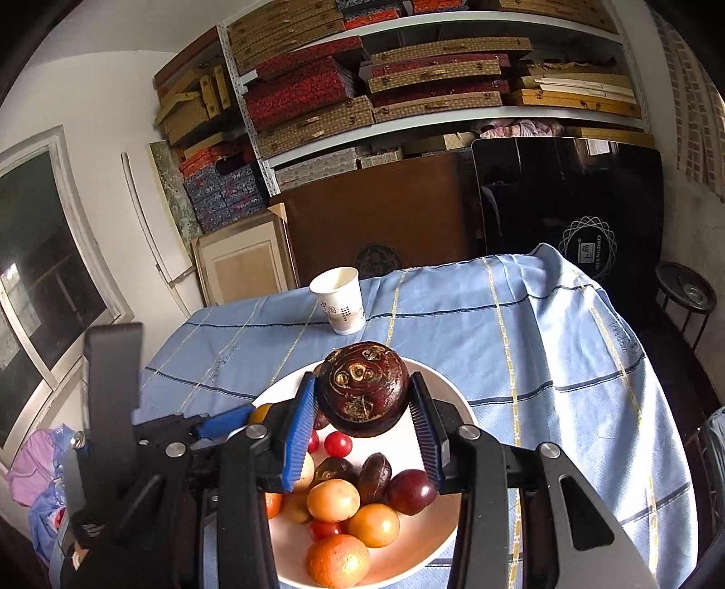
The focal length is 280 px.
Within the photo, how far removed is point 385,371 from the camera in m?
0.11

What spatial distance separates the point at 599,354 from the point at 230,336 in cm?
60.8

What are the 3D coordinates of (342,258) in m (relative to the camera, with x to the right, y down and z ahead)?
(-0.105, -0.237, 1.283)

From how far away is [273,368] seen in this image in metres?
0.40

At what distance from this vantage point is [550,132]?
83.4 cm

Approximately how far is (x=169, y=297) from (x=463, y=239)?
1535 millimetres

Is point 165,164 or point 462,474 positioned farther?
point 165,164

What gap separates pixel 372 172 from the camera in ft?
3.49

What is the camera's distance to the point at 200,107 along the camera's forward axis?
1.01m

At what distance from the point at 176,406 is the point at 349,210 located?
40.32 inches

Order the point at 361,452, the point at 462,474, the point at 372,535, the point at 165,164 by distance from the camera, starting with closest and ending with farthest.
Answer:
the point at 462,474, the point at 372,535, the point at 361,452, the point at 165,164

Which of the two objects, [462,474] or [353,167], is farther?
[353,167]

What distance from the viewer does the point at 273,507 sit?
0.620ft

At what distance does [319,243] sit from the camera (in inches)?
49.85

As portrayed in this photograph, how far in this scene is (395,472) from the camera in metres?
0.22

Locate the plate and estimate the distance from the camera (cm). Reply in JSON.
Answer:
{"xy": [446, 389], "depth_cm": 25.2}

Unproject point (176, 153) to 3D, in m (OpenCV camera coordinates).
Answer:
(-1.143, -0.944, 1.208)

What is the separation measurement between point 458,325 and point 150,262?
1528 mm
